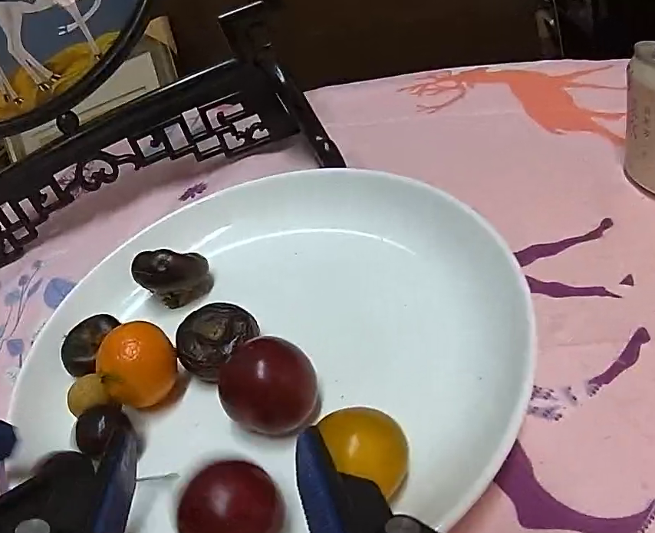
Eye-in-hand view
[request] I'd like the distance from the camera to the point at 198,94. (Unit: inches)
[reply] Looks like 14.4 inches.
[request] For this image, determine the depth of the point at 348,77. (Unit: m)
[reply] About 1.026 metres.
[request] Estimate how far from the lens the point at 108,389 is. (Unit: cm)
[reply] It's about 19.6 centimetres away.
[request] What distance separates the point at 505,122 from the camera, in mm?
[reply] Maybe 362 millimetres.
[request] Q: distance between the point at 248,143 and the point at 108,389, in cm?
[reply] Around 27.2 centimetres.
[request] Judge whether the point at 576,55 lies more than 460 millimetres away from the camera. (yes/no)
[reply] Yes
